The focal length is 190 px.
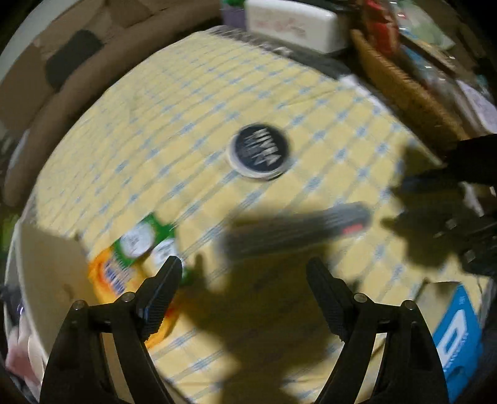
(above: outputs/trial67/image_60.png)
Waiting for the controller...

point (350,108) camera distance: 18.2 centimeters
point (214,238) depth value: 15.9 centimeters
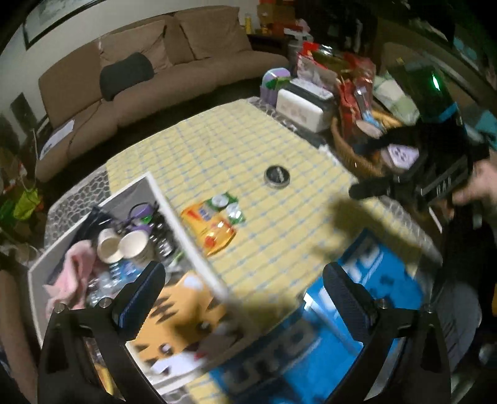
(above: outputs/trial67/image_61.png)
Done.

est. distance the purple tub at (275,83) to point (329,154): 31.7 centimeters
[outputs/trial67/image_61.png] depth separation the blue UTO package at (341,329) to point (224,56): 93.7 centimeters
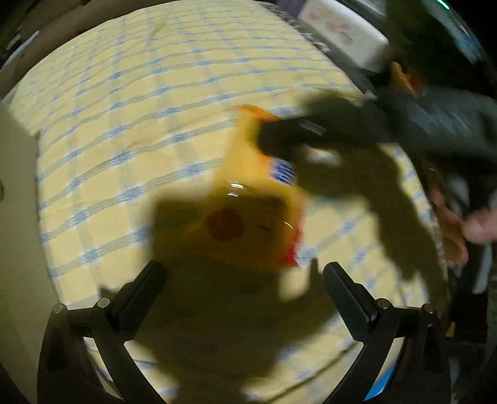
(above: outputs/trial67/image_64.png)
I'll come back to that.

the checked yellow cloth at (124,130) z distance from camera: 10.6 centimeters
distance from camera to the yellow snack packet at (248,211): 10.7 centimeters
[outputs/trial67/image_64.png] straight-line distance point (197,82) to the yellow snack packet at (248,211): 11.1 centimeters
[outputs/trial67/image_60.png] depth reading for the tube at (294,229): 15.3 centimeters
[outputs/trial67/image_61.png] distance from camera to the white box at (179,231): 24.3 centimeters
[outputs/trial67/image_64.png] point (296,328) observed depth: 10.1 centimeters
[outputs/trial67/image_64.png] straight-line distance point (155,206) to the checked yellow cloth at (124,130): 6.1 centimeters
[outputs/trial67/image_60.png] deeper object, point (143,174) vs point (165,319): point (143,174)
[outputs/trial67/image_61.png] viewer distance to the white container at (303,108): 47.5 centimeters
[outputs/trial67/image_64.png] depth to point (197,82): 12.7 centimeters
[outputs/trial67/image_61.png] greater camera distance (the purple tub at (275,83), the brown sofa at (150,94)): the brown sofa
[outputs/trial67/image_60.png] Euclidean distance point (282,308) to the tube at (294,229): 6.6 centimeters
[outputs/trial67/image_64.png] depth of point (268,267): 10.7 centimeters
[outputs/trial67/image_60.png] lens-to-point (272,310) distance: 13.5 centimeters
